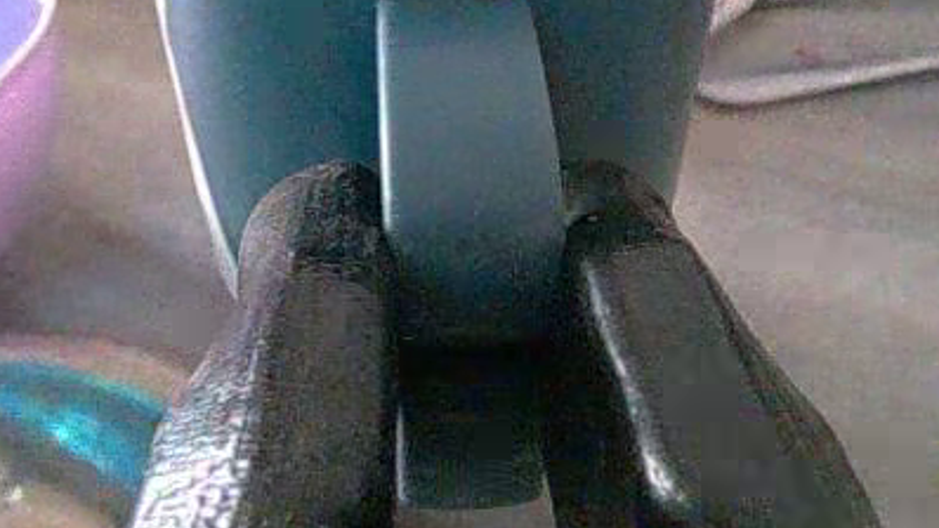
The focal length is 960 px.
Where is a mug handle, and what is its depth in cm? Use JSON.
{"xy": [470, 159], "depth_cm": 7.6}
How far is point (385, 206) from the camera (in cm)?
7.5
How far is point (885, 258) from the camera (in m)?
0.191
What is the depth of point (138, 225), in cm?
23.1
